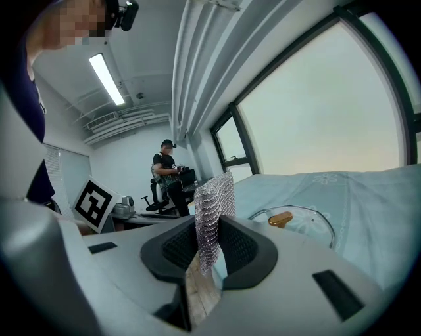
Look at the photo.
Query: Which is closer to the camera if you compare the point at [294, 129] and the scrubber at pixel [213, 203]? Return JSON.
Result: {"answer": "scrubber at pixel [213, 203]"}
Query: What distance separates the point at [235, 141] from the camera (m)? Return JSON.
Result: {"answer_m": 1.69}
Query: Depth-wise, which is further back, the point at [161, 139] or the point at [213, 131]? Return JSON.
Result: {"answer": "point at [161, 139]"}
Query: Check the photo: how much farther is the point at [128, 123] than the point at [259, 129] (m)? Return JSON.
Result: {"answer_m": 0.93}
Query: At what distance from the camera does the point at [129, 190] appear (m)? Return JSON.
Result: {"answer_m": 2.33}
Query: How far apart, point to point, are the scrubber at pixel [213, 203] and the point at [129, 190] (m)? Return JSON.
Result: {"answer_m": 3.28}
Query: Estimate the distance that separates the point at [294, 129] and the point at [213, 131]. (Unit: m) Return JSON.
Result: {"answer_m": 1.64}
